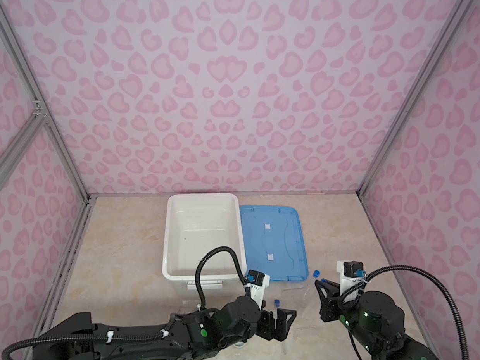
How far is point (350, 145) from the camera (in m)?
1.090
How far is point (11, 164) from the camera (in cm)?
77.0
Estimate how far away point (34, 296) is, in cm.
93.5
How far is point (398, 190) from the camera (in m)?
1.050
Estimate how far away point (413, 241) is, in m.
0.979
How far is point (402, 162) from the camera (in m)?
1.022
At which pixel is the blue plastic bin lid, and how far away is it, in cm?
(273, 246), 106.3 cm
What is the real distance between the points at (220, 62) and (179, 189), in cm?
53.9
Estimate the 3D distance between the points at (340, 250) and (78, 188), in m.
1.058
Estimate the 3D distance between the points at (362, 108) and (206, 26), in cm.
57.9
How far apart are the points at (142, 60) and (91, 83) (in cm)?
18.2
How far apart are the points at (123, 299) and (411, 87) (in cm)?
114.1
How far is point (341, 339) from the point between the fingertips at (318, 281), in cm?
25.5
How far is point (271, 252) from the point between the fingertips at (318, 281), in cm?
31.1
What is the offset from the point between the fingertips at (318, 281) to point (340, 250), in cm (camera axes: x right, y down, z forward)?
19.8, -4.3, 31.4
